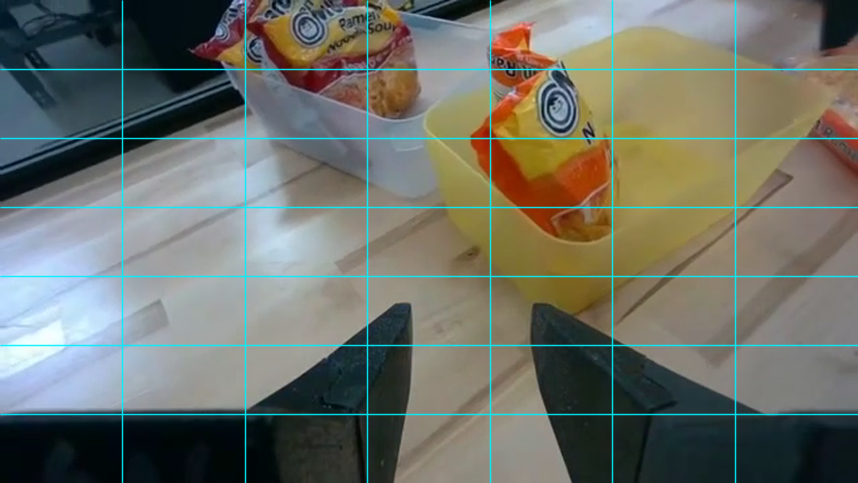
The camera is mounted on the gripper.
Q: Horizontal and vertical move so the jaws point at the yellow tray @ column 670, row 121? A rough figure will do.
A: right by 16 cm; up by 3 cm
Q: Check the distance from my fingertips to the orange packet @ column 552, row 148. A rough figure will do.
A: 10 cm
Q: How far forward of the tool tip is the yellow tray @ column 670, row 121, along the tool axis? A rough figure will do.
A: 22 cm
